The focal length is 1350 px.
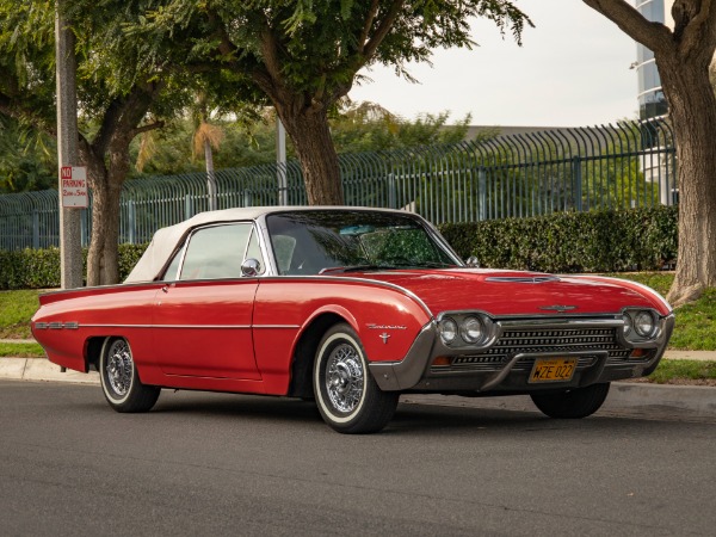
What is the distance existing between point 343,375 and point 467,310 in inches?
42.6

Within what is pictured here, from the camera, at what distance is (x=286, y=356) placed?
373 inches

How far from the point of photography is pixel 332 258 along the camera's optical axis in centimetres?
1006

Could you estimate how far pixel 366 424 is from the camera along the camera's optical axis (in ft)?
29.6

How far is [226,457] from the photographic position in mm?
8328

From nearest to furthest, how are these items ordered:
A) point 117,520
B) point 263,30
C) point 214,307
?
point 117,520, point 214,307, point 263,30

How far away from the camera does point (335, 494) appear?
6852 mm

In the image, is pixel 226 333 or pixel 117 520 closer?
pixel 117 520

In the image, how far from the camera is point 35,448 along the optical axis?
9109mm

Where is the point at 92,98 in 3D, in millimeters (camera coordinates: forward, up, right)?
(25844, 3265, -5099)

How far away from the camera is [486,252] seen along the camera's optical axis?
68.7 ft

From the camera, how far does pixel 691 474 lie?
7.16 metres

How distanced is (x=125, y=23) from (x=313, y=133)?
123 inches

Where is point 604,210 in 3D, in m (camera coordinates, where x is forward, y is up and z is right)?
(19.36, 0.83, 3.54)

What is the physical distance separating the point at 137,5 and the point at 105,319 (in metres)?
6.66

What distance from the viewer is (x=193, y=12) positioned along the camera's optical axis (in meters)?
16.4

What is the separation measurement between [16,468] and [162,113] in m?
19.1

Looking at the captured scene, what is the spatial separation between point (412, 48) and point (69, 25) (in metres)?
5.32

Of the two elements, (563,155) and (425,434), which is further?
(563,155)

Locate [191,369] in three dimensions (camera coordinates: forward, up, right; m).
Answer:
(10.52, -0.79, -1.30)

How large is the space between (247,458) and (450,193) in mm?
14149

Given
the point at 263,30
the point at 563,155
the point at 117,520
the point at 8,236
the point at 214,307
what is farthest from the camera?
the point at 8,236

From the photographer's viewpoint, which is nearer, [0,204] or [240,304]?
[240,304]
